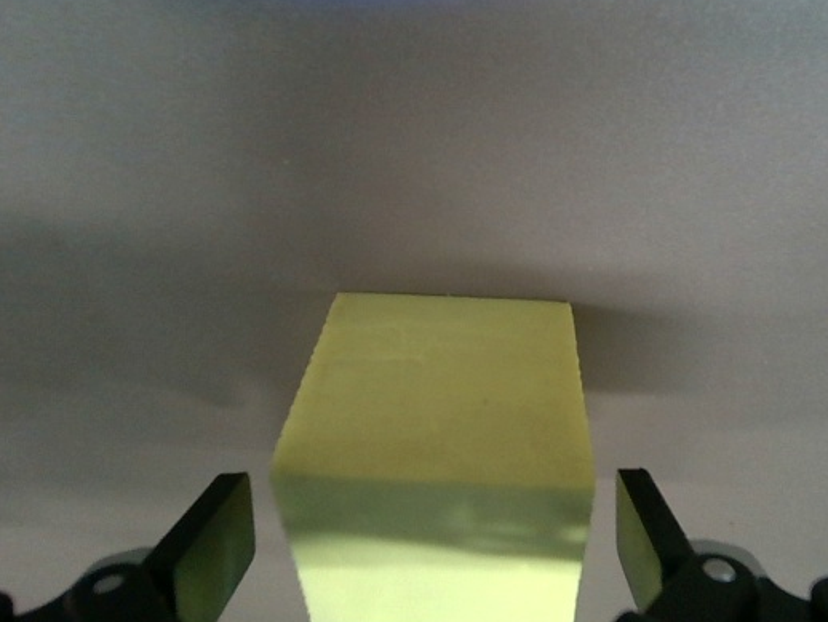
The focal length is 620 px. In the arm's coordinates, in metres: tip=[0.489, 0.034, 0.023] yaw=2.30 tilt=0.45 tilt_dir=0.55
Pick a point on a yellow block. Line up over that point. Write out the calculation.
Yellow block: at (432, 474)
Spot straight below the gripper: (436, 478)
Gap right in the picture ≈ 0.004 m
Gap up in the picture ≈ 0.042 m
Picture right, in the arm's axes = (cos(yaw), sin(yaw)) = (cos(2.30), sin(2.30)) = (-0.666, 0.746)
Picture up, in the arm's axes = (-sin(yaw), cos(yaw)) = (-0.746, -0.666)
Move = gap right * picture right + gap up * picture up = 0.004 * (-0.666, 0.746) + 0.042 * (-0.746, -0.666) = (-0.034, -0.025) m
Target = tip + move = (0.489, 0.034) + (-0.034, -0.025) = (0.455, 0.009) m
Distance to move = sqrt((-0.034)^2 + (-0.025)^2) = 0.042 m
Lined up to begin with (within 0.02 m)? 0.042 >= 0.02, so no
